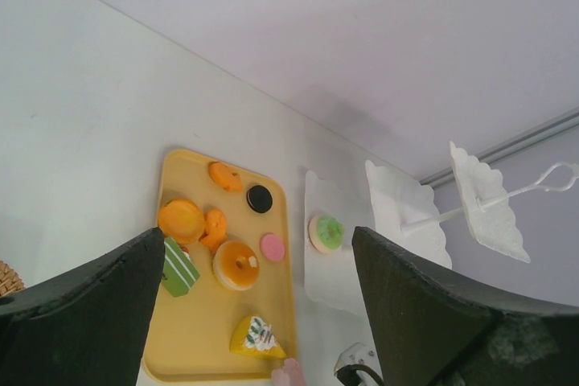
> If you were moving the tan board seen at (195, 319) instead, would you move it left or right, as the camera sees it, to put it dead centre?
Right
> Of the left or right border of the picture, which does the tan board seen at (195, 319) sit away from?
Right
